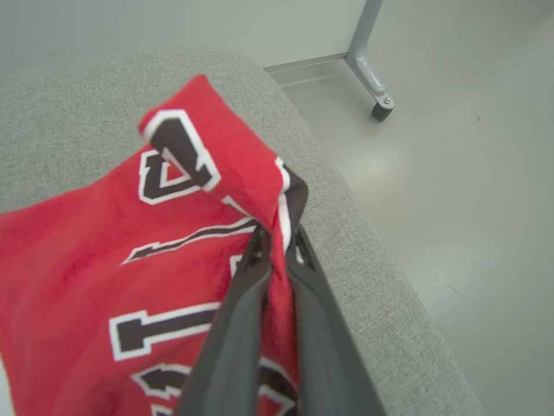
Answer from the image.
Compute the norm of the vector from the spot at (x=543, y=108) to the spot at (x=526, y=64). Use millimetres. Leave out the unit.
263
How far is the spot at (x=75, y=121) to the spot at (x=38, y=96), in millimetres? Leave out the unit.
46
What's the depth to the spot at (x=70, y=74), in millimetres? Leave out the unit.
233
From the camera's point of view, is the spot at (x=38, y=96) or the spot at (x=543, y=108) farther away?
spot at (x=543, y=108)
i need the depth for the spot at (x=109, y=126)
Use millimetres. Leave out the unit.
210
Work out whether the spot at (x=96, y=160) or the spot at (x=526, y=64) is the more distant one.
spot at (x=526, y=64)
